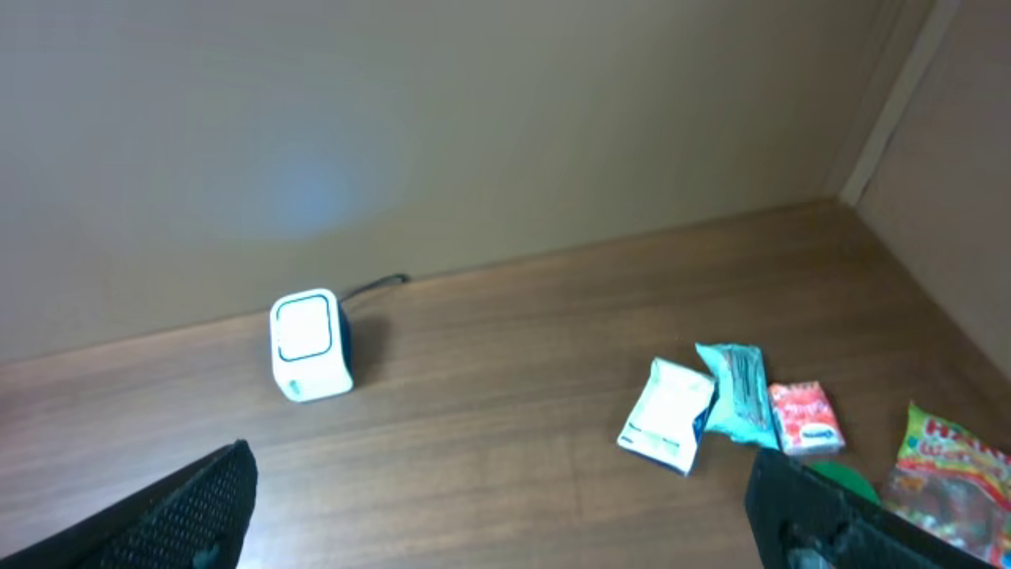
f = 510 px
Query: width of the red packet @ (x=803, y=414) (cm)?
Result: 5.8 cm
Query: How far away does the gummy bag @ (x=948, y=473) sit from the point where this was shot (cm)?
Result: 49.0 cm
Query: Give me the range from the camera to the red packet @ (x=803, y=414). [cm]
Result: 53.8 cm
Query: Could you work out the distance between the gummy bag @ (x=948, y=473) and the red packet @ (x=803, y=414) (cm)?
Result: 13.0 cm
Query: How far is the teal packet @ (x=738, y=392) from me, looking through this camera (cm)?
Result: 55.6 cm
